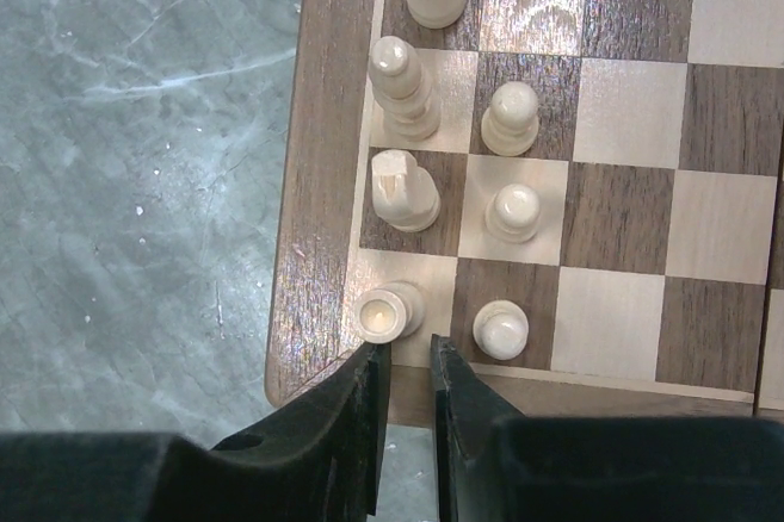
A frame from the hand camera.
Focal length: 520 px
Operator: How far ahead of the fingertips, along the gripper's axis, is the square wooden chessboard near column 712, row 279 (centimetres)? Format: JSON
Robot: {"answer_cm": 1.4}
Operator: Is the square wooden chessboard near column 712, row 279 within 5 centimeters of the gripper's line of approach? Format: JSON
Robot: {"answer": false}
